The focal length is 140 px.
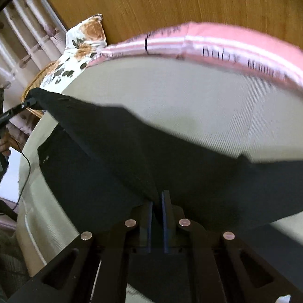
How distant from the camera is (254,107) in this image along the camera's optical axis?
215 millimetres

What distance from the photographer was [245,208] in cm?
15.3

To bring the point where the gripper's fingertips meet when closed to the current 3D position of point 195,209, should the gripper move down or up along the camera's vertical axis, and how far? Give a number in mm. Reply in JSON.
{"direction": "down", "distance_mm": 33}

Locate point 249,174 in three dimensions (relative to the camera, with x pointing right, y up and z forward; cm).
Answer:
(14.0, -3.1, 17.1)

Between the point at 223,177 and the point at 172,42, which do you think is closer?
the point at 223,177

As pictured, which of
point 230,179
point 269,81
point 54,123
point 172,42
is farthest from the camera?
point 54,123

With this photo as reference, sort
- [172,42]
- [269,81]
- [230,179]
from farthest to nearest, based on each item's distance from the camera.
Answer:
[172,42] > [269,81] > [230,179]

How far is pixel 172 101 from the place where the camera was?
0.280 metres

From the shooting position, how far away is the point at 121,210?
0.695 ft

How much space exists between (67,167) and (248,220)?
0.359m

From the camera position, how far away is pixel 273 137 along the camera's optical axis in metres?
0.179

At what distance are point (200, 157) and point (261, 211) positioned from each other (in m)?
0.124

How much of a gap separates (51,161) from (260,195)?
0.461m

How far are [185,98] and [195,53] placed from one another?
5.48 inches

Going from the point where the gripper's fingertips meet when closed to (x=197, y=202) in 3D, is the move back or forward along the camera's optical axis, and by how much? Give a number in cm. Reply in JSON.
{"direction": "forward", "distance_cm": 4.9}

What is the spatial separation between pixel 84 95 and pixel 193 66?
36.2 cm

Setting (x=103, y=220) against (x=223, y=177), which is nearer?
(x=223, y=177)

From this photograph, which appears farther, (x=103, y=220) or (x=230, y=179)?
(x=103, y=220)

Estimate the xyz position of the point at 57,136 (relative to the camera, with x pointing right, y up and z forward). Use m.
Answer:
(-0.282, 0.049, 0.367)

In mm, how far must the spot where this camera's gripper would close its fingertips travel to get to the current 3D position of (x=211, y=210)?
89

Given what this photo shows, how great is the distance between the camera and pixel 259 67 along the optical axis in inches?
7.88

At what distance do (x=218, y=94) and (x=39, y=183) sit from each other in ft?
1.668

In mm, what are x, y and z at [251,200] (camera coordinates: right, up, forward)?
(136, -65, 154)

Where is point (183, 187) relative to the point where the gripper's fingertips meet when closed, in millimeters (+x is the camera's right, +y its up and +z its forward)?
(38, -6, 65)

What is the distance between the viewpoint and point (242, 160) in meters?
0.184

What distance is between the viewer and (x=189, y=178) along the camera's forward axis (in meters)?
0.196

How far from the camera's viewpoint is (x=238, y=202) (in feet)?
0.524
